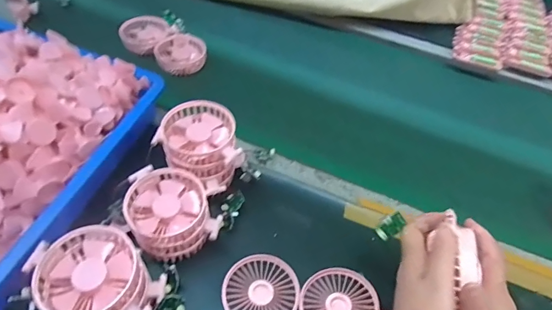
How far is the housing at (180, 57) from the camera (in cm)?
73.3
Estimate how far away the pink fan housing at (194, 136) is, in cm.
50.0
